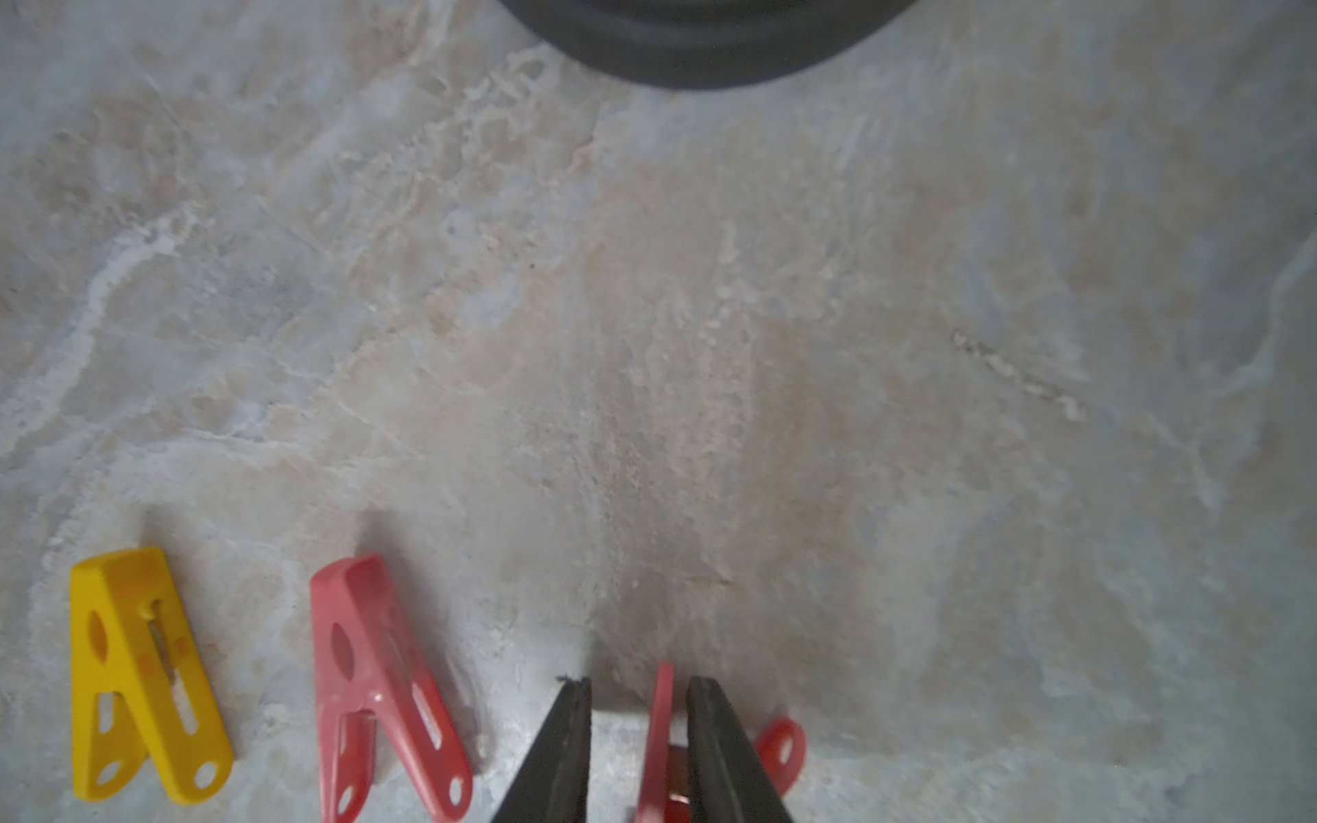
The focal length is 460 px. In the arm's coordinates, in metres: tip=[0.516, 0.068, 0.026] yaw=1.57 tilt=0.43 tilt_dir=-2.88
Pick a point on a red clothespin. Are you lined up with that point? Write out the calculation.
Red clothespin: pixel (662, 712)
Going straight down, the gripper lands at: (641, 700)
Error right in the picture ≈ 0.004 m
Error up in the picture ≈ 0.000 m
Picture right, in the arm's axes = (cos(yaw), sin(yaw)) = (cos(1.57), sin(1.57)) = (0.001, 1.000)
Picture up, in the arm's axes = (-sin(yaw), cos(yaw)) = (-1.000, 0.001)
Move = error right * picture right + error up * picture up = 0.004 * (0.001, 1.000) + 0.000 * (-1.000, 0.001) = (0.000, 0.004) m
Goal = tip + move = (0.516, 0.068) + (0.000, 0.004) = (0.516, 0.072) m
Distance to move = sqrt(0.000^2 + 0.004^2) = 0.004 m
Lined up (within 0.02 m)? 0.004 < 0.02, so yes
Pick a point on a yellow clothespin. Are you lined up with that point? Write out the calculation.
Yellow clothespin: pixel (143, 677)
Going straight down, the gripper lands at: (641, 700)
Error right in the picture ≈ -0.111 m
Error up in the picture ≈ 0.000 m
Picture right, in the arm's axes = (cos(yaw), sin(yaw)) = (cos(1.57), sin(1.57)) = (0.001, 1.000)
Picture up, in the arm's axes = (-sin(yaw), cos(yaw)) = (-1.000, 0.001)
Move = error right * picture right + error up * picture up = -0.111 * (0.001, 1.000) + 0.000 * (-1.000, 0.001) = (0.000, -0.111) m
Goal = tip + move = (0.516, 0.068) + (0.000, -0.111) = (0.516, -0.043) m
Distance to move = sqrt(0.000^2 + (-0.111)^2) = 0.111 m
Lined up (within 0.02 m)? 0.111 >= 0.02, so no
